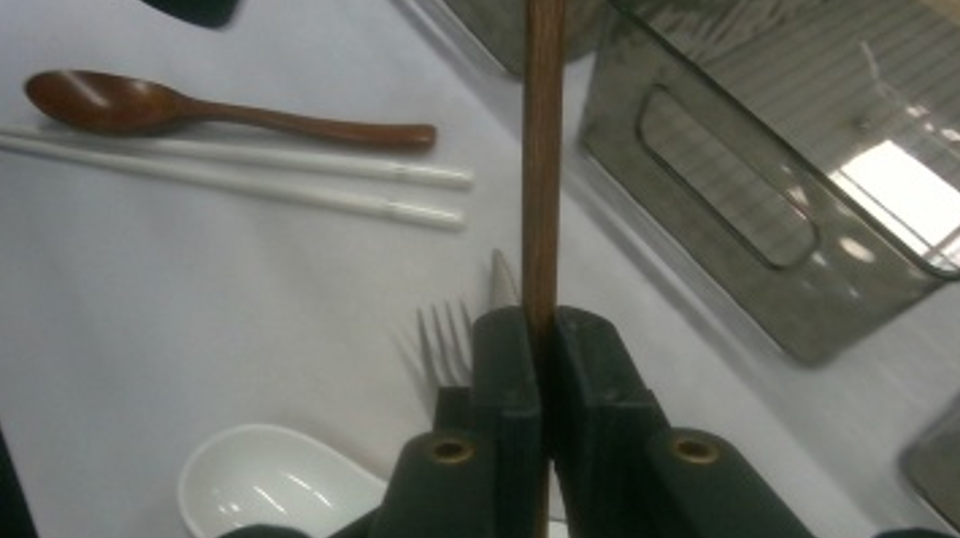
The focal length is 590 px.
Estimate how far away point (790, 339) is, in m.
0.23
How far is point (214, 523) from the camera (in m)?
0.18
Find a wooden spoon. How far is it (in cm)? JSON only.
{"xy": [117, 104], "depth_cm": 26.2}
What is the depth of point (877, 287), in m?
0.18
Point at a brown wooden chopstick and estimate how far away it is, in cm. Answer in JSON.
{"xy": [542, 152], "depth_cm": 8.0}
